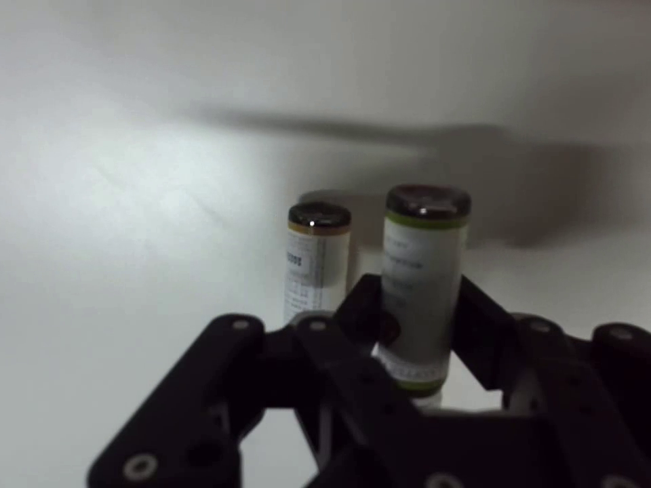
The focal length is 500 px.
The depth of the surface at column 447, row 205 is 5.6 inches.
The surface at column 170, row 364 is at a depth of 8.6 inches.
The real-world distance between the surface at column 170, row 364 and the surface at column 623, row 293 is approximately 7.8 inches.
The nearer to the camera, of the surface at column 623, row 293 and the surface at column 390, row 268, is the surface at column 390, row 268.
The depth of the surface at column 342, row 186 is 7.6 inches.
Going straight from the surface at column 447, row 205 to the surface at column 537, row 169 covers 2.9 inches.
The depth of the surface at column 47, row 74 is 6.9 inches.
